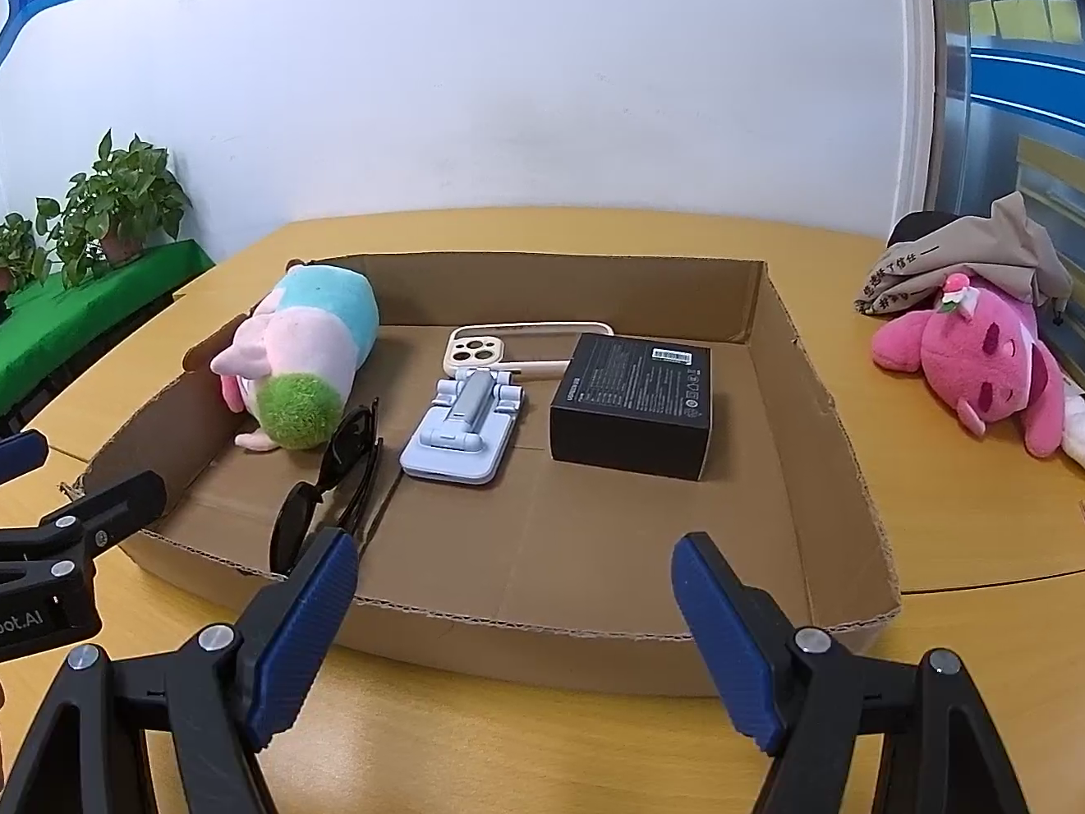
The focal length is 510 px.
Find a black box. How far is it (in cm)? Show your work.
Pixel: (631, 404)
Edge pixels: (556, 393), (711, 415)
Apparent size = √((711 - 556)² + (415 - 393)²) = 157 px
Physical size ≈ 9.8 cm
Distance = focal length · physical size / apparent size = 510 · 9.8 / 157 = 31.8 cm
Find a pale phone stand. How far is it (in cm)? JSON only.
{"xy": [462, 438], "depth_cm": 32.6}
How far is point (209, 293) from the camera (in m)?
0.697
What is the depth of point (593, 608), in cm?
24.3
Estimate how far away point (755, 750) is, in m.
0.169
